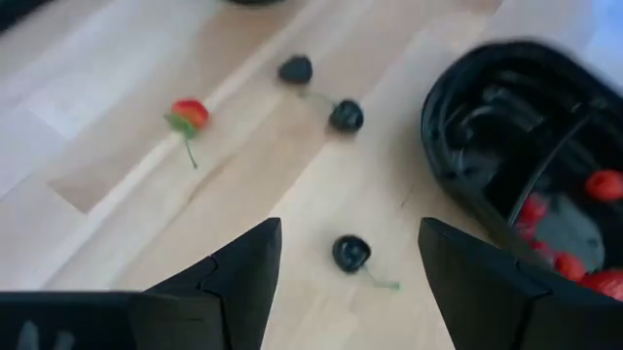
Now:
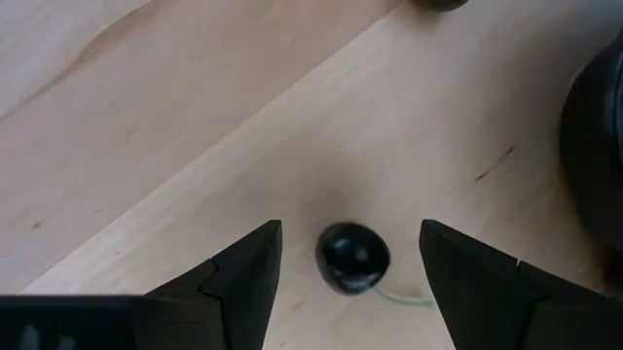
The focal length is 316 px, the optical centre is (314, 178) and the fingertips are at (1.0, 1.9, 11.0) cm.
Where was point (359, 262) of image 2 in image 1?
[354, 254]
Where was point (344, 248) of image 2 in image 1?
[342, 246]
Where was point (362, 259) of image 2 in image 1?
[355, 252]
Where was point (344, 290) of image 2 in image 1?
[348, 270]
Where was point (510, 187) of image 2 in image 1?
[418, 207]
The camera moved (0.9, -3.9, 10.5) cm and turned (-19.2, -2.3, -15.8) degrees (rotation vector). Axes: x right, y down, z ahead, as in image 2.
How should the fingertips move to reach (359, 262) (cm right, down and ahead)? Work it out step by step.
Same point in image 1: (354, 254)
Lens distortion: small
Corrected for the turn = (354, 254) rotated by (19.2, 2.3, 15.8) degrees = (358, 158)
Disparity in y = 158 − 262 = -104 px
Pixels from centre = 158 − 178 = -20 px
Depth = (focal length × move down − pixels from centre × move ahead) / disparity = (316 × (-3.9) − (-20) × 10.5) / (-104) = (-1232.4 − (-210)) / (-104) = -1022.4 / (-104) = 9.8 cm
Right of the camera = (x − centre x) × depth / focal length = (359 − 314) × 9.8 / 316 = 1.4 cm
Down from the camera = (y − centre y) × depth / focal length = (262 − 178) × 9.8 / 316 = 2.6 cm
Offset = (right, down, depth) − fingertips = (1.4, 2.6, 9.8) − (1.0, 1.9, 11.0) = (0.4, 0.7, -1.2) cm
Would closing now pinch that exact spot? yes
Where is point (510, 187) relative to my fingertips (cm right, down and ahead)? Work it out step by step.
Same point in image 1: (418, 207)
Lens distortion: small
Corrected for the turn = (418, 207) rotated by (19.2, 2.3, 15.8) degrees = (436, 131)
Disparity in x = 436 − 510 = -74 px
Pixels from centre = 436 − 314 = 122 px
Depth = (focal length × move right − pixels from centre × move ahead) / disparity = (316 × 0.9 − 122 × 10.5) / (-74) = (284.4 − 1281) / (-74) = -996.6 / (-74) = 13.5 cm
Right of the camera = (x − centre x) × depth / focal length = (510 − 314) × 13.5 / 316 = 8.4 cm
Down from the camera = (y − centre y) × depth / focal length = (187 − 178) × 13.5 / 316 = 0.4 cm
Offset = (right, down, depth) − fingertips = (8.4, 0.4, 13.5) − (1.0, 1.9, 11.0) = (7.4, -1.5, 2.5) cm
Would closing now pinch that exact spot? no
